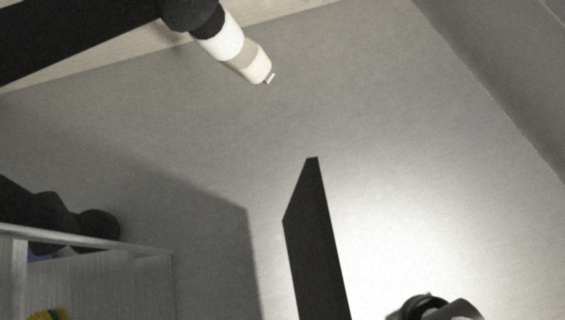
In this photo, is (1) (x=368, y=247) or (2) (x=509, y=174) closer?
(1) (x=368, y=247)

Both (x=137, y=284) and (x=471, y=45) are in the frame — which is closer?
(x=471, y=45)

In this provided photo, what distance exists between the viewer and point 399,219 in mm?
697

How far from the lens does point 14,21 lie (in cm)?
25.2

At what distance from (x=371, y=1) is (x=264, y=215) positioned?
1.855ft

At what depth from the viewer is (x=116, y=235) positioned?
25.44 inches

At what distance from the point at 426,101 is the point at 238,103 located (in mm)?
408

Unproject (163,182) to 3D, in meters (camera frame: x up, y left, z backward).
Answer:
(-0.044, 0.233, -0.694)

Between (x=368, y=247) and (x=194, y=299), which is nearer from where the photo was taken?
(x=194, y=299)

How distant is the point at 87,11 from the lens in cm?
27.7

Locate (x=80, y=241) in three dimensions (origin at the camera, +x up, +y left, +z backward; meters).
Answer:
(-0.072, 0.181, -0.317)

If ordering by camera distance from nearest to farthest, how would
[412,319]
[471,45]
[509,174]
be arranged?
[471,45]
[412,319]
[509,174]

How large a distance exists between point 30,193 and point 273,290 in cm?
41.3

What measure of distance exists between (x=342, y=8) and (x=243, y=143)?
40.6 cm

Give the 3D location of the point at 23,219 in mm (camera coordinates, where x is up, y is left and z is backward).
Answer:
(-68, 300, -411)

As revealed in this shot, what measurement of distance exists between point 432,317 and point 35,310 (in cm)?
54.5

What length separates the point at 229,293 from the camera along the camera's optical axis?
64.3 centimetres

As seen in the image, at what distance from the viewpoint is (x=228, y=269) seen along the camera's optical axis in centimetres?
65.4

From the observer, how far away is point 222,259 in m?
0.66

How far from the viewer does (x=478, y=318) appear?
0.53 m

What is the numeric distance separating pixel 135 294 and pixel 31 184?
29.9cm

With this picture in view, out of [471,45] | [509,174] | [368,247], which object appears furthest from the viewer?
[509,174]

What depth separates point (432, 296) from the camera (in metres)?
0.63
